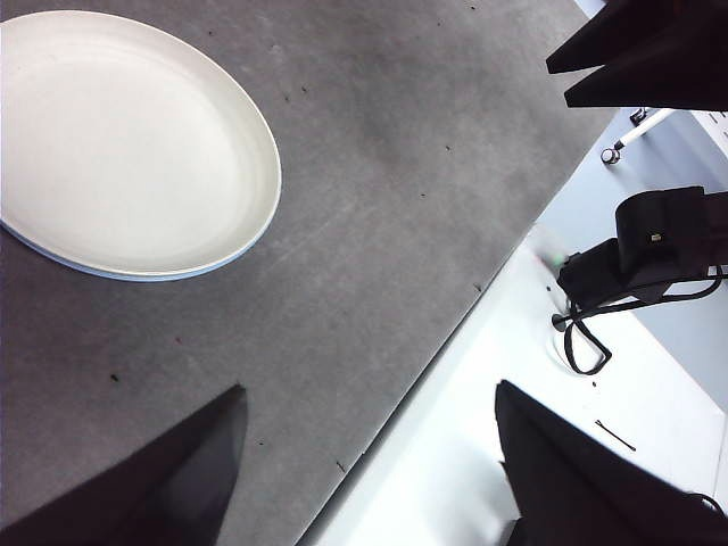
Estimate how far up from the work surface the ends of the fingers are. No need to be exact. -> 24 cm
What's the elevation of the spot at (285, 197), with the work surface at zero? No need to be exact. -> 0 cm
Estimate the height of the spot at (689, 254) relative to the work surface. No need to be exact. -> 14 cm
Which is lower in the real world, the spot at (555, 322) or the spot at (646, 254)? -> The spot at (555, 322)
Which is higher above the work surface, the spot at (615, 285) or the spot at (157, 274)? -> The spot at (615, 285)
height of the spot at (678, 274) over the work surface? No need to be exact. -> 13 cm
